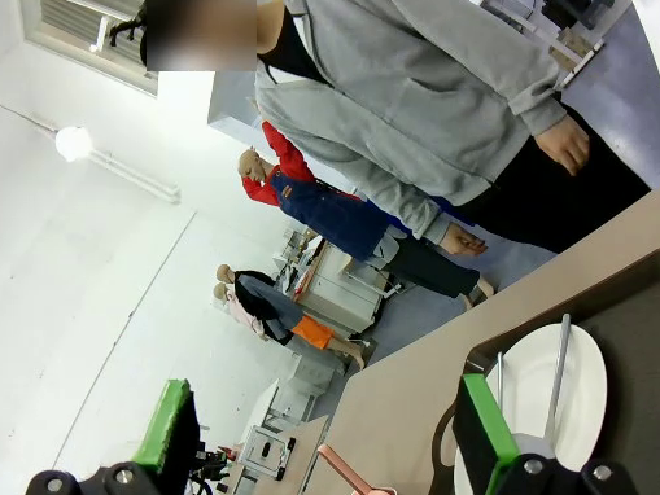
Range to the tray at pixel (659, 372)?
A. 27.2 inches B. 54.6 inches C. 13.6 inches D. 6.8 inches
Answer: C. 13.6 inches
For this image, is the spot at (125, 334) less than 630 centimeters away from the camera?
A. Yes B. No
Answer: A. Yes
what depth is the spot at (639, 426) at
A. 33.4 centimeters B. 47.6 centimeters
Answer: A. 33.4 centimeters
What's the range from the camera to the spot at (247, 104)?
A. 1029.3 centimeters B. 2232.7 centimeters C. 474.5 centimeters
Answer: C. 474.5 centimeters
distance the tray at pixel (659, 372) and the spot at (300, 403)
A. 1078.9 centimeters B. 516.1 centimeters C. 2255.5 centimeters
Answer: B. 516.1 centimeters
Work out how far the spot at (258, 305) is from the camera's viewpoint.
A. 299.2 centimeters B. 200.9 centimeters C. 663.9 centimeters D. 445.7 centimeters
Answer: D. 445.7 centimeters
